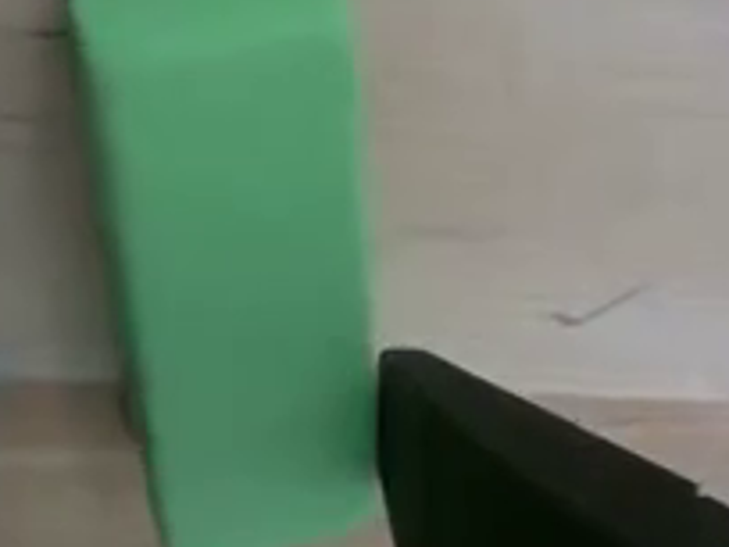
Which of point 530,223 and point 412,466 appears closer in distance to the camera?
point 412,466

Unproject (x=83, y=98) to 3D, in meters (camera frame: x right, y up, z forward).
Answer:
(-0.022, 0.014, 0.089)

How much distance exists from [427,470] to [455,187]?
0.100 ft

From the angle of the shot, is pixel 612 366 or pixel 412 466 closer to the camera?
pixel 412 466

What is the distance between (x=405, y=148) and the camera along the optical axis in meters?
0.112

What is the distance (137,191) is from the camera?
90mm

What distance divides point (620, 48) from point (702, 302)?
0.032 meters

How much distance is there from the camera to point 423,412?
0.098 metres

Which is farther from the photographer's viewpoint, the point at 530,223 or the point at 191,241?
the point at 530,223

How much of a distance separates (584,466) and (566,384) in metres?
0.047

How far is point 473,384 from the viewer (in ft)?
0.336

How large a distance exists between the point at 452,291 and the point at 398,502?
0.026 meters

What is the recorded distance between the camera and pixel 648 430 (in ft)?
0.460

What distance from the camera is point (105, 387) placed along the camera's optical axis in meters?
0.112

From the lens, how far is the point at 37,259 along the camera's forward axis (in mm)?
103

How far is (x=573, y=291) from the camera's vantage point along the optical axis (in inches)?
4.99

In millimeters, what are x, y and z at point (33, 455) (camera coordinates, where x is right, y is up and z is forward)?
(-33, -18, 113)

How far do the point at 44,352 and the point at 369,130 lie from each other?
0.037 meters

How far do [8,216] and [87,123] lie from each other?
1.6 cm

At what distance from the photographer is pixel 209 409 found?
0.102 metres

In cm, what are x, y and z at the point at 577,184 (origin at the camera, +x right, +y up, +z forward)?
(2.0, 0.9, 12.0)
